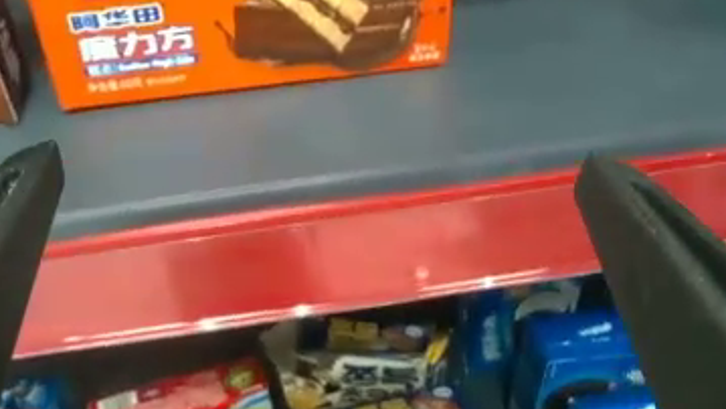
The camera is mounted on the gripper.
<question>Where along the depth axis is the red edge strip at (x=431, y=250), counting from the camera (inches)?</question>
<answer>9.7 in.</answer>
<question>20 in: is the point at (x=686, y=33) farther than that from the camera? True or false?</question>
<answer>False.</answer>
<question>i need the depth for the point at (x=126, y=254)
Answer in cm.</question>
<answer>22.3 cm.</answer>
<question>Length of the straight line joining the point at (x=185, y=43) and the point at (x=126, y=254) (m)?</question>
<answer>0.098 m.</answer>
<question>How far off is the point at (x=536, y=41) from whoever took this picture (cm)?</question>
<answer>33.1 cm.</answer>
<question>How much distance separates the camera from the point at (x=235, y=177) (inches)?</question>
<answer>9.7 in.</answer>
